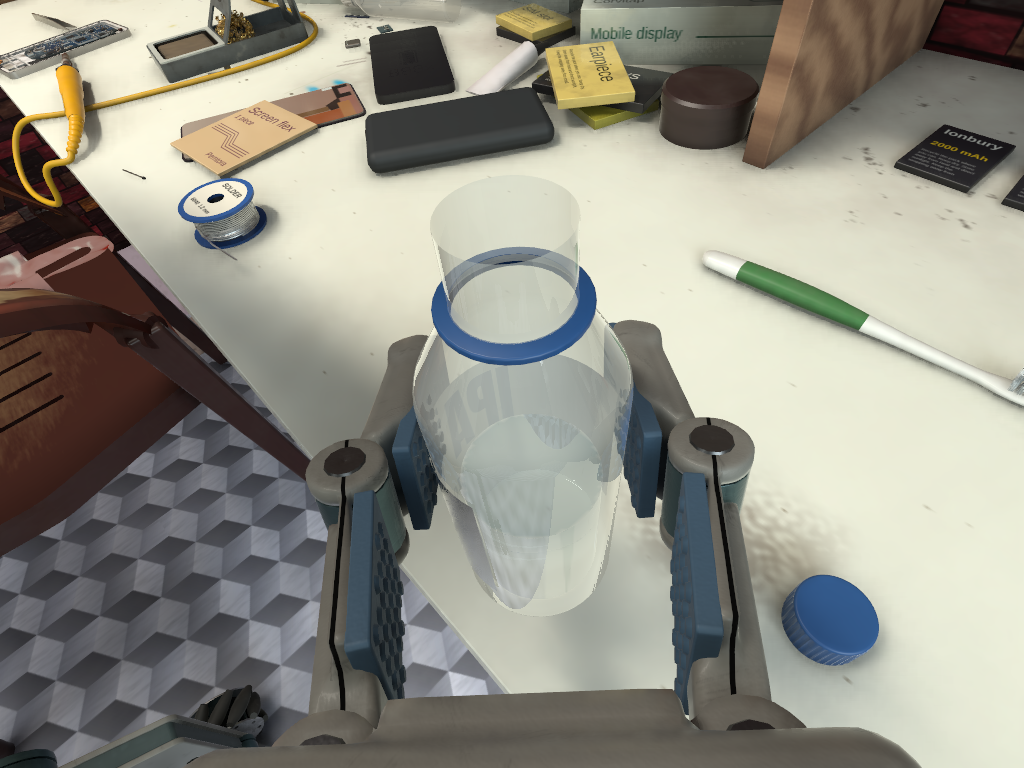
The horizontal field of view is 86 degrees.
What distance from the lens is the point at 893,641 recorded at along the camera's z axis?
20.2 cm

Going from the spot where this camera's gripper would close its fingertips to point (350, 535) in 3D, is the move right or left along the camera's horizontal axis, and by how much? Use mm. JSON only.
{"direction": "left", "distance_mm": 30}

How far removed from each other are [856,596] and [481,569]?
145mm

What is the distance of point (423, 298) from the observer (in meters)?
0.341

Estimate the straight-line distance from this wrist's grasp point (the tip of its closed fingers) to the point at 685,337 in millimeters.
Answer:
193

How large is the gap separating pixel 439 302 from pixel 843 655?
0.189 m

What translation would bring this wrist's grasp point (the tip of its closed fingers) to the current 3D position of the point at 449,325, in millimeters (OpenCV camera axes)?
(-14, -13, -47)

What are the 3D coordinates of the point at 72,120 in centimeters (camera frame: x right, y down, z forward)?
(-39.6, -23.7, 49.7)

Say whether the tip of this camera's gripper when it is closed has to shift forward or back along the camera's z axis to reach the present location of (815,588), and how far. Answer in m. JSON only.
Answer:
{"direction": "forward", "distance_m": 0.064}

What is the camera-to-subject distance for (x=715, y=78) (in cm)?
42.2

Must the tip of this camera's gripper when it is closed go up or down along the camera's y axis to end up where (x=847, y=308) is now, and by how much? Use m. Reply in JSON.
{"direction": "up", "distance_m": 0.044}

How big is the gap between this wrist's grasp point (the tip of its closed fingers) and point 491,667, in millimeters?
126

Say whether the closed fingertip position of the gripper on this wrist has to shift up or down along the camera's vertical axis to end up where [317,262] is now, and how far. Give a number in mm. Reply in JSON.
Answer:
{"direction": "up", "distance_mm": 86}

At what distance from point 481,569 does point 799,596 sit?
12.8 centimetres

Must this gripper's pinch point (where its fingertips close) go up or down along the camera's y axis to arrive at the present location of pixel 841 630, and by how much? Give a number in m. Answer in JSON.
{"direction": "down", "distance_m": 0.082}

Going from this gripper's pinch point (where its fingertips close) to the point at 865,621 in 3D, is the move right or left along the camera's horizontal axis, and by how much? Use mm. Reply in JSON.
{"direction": "right", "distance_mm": 120}

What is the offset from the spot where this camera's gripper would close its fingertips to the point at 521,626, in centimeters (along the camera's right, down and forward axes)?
(0.0, 9.1, 8.0)

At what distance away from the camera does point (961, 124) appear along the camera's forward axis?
41.4 centimetres

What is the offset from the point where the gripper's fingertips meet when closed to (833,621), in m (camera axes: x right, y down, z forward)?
(0.109, 0.080, 0.057)

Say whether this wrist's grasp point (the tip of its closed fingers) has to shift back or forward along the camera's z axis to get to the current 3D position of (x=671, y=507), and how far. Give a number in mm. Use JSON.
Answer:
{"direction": "back", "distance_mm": 31}
